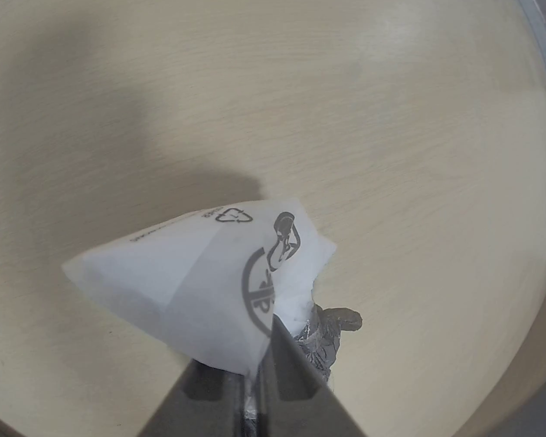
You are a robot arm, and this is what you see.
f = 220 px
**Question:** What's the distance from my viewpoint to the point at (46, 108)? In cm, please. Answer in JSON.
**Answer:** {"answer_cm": 8.9}

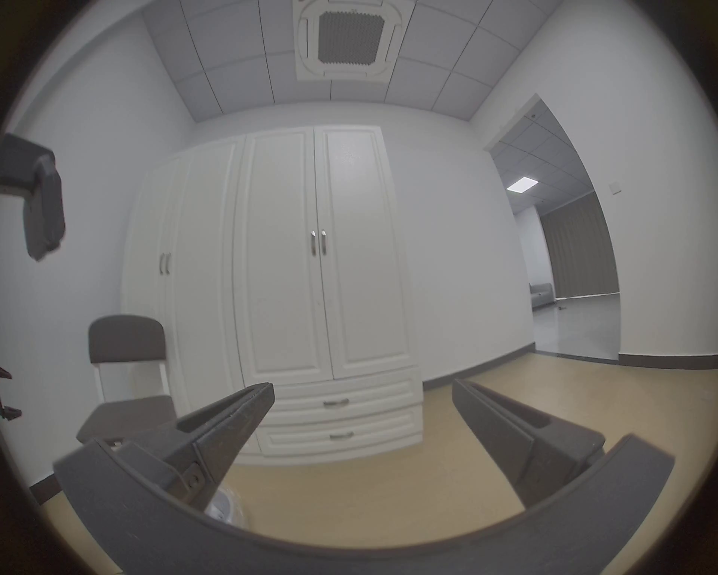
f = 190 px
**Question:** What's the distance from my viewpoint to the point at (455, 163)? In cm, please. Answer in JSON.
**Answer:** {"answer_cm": 169.6}

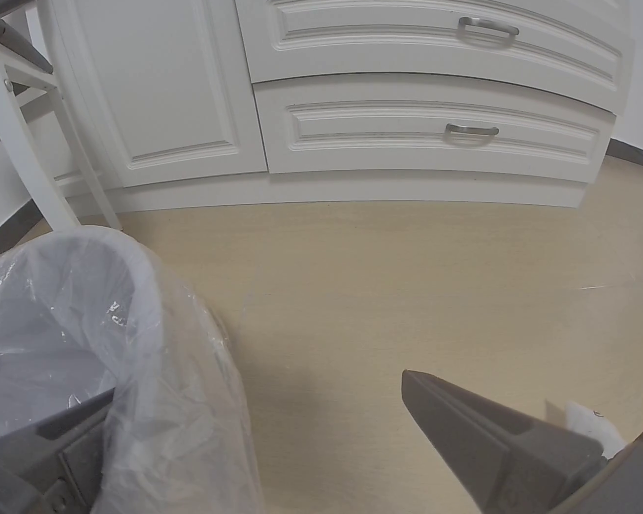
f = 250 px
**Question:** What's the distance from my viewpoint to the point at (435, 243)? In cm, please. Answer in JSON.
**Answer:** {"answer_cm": 45.5}

